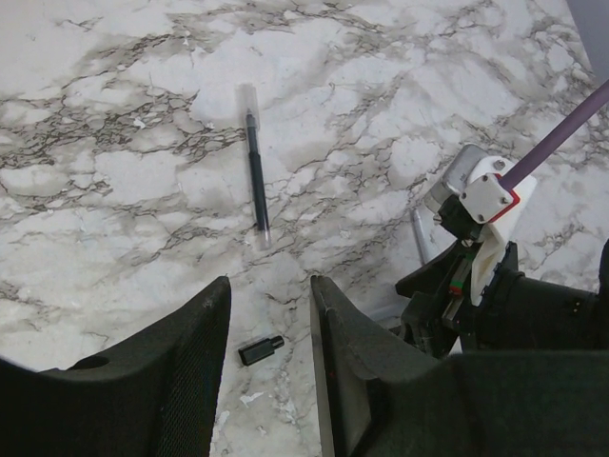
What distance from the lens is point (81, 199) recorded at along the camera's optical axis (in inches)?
11.09

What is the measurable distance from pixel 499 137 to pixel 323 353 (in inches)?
18.36

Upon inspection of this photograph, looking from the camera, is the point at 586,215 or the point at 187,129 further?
the point at 586,215

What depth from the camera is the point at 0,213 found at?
0.26 meters

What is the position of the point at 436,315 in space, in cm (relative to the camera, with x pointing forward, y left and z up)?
(24.1, -7.6, -5.1)

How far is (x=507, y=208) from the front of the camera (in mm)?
215

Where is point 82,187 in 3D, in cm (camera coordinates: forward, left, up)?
(28.3, 15.6, 2.9)

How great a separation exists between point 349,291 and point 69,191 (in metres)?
0.23

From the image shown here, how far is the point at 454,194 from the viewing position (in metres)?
0.22

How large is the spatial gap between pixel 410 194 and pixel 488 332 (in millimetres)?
188

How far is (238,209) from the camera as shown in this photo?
1.083 ft

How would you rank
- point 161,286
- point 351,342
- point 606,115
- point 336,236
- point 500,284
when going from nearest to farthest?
1. point 351,342
2. point 500,284
3. point 161,286
4. point 336,236
5. point 606,115

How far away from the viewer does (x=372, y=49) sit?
0.43 m

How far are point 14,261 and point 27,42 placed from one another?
0.16 meters

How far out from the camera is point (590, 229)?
1.725 ft

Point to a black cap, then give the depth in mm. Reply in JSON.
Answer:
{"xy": [261, 350], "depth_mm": 303}

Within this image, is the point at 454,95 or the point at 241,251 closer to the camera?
the point at 241,251

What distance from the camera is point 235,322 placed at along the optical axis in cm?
30.9
